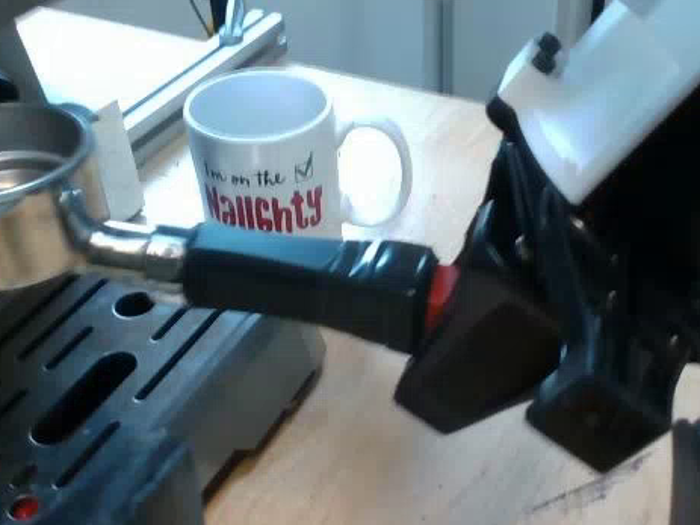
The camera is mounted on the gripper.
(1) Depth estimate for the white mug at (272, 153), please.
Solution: Roughly 48.5 cm from the viewpoint.
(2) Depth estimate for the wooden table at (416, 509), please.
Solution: Roughly 40.6 cm from the viewpoint.
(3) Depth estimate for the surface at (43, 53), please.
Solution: Roughly 78.7 cm from the viewpoint.
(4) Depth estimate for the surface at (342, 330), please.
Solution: Roughly 26.2 cm from the viewpoint.
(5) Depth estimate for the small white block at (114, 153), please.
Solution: Roughly 56.3 cm from the viewpoint.
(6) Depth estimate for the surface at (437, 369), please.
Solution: Roughly 24.4 cm from the viewpoint.
